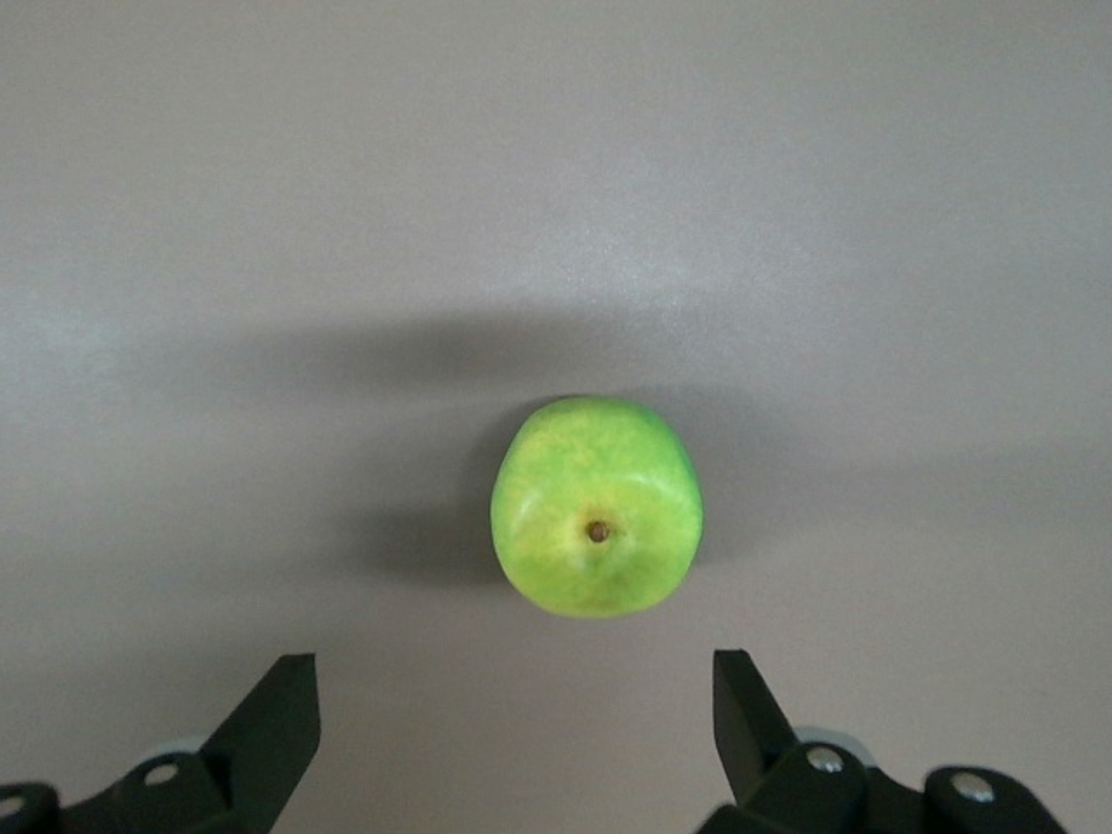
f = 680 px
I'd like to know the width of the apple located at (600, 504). approx. 7.5 centimeters
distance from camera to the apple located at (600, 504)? approx. 23.0 centimeters
